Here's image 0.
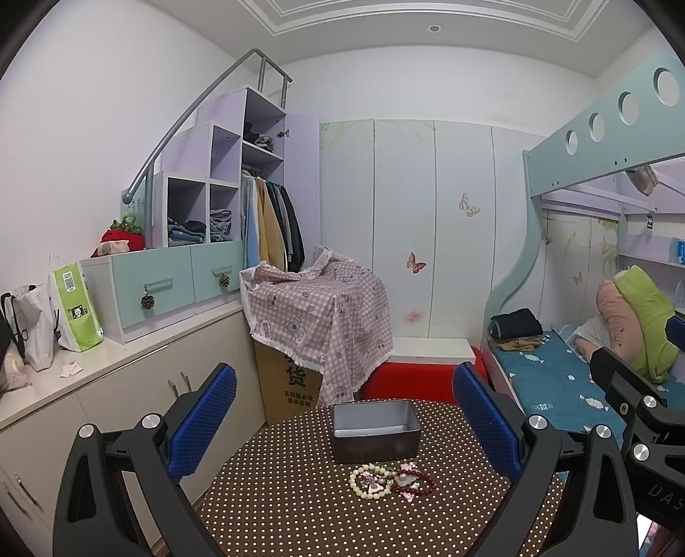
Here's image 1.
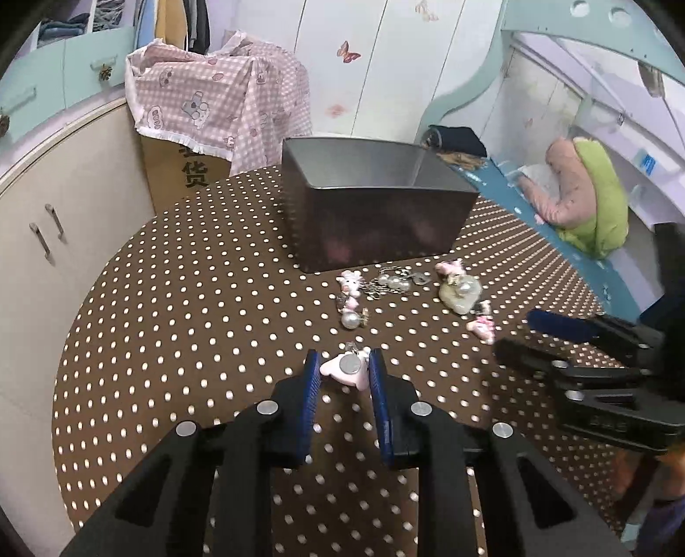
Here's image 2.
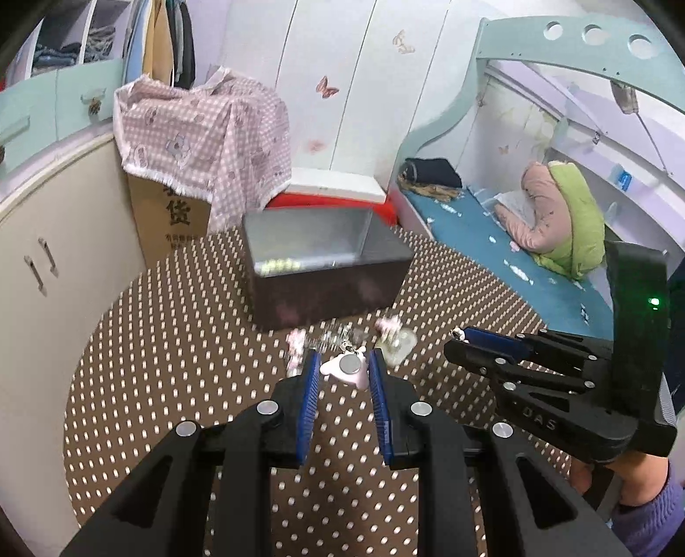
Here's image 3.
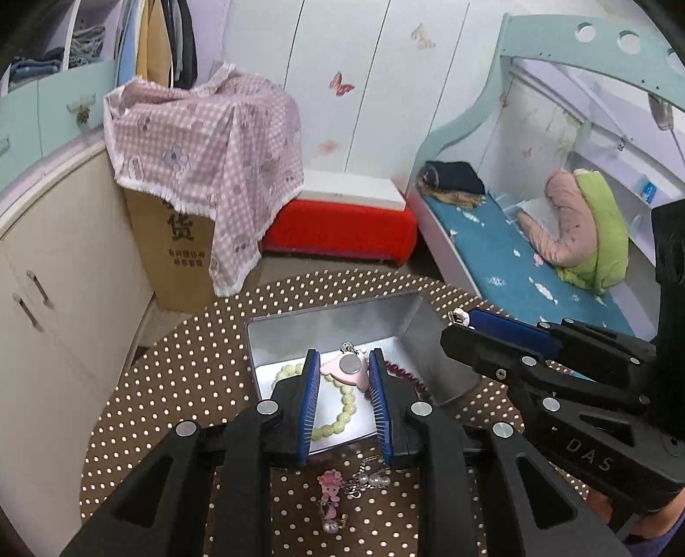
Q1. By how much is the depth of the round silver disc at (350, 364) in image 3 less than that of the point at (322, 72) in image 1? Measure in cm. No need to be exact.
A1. 102 centimeters.

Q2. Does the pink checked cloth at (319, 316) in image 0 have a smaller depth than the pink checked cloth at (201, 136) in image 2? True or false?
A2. False.

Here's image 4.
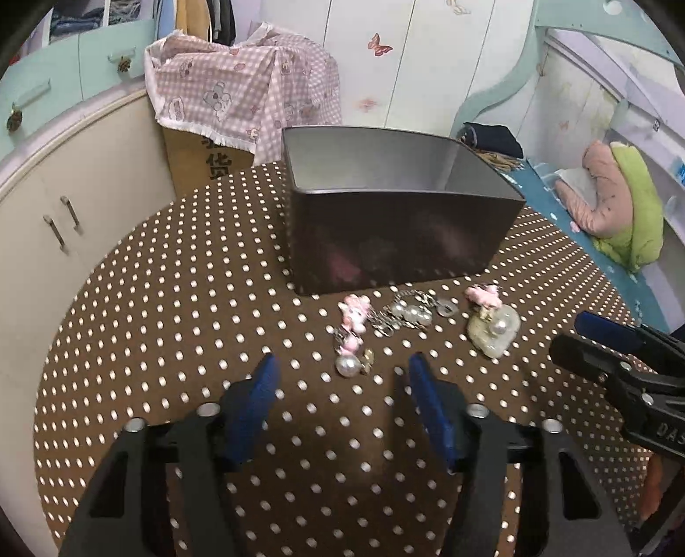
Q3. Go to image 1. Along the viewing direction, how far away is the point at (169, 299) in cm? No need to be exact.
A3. 16 centimeters.

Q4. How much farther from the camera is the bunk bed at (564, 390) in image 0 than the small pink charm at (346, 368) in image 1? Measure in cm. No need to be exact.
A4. 72 centimeters.

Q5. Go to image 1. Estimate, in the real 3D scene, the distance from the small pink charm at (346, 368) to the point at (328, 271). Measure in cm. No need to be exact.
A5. 9 centimeters.

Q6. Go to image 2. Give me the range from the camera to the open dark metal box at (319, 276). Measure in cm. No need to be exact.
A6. 21 centimeters.

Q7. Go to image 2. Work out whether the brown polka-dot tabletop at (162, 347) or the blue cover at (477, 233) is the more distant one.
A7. The blue cover.

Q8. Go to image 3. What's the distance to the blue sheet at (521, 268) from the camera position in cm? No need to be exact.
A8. 99 centimeters.

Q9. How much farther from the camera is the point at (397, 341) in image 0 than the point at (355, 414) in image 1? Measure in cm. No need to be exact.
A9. 159 centimeters.

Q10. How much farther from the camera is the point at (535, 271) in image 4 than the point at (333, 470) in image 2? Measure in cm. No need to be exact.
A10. 5 centimeters.

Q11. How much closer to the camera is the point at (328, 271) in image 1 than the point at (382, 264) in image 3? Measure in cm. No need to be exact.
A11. 131 centimeters.

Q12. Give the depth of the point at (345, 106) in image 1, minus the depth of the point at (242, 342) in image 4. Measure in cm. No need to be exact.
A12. 117 centimeters.

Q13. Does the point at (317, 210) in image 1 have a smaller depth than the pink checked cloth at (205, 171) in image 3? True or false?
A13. True.

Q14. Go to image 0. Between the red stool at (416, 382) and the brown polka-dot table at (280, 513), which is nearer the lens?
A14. The brown polka-dot table.

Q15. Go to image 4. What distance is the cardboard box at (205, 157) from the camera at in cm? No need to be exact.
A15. 78 centimeters.

